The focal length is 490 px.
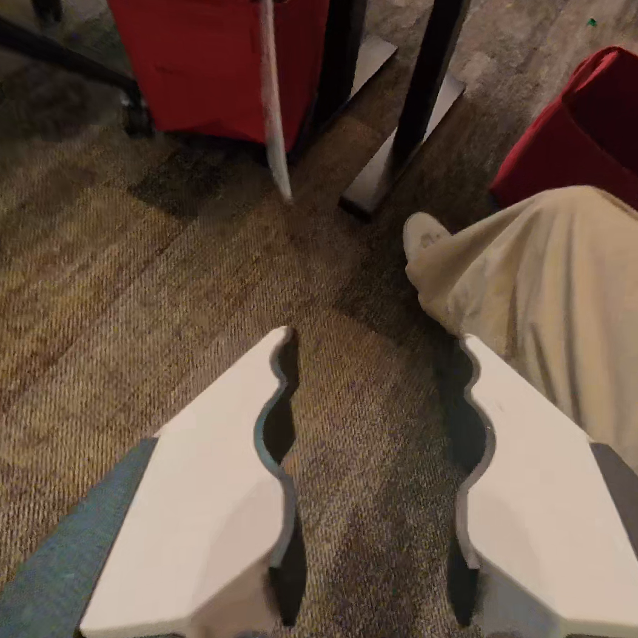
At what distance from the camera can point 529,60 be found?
1500 mm

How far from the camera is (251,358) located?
4.81 inches

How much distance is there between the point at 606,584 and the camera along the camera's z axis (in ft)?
0.19

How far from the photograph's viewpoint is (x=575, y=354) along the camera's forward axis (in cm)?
25.4

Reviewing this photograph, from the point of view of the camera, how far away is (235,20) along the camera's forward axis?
90.6 centimetres

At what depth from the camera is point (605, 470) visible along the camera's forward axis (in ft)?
0.25

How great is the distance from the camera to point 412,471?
0.80 m

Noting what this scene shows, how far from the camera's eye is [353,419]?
845 millimetres

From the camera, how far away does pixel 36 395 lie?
82.2 cm
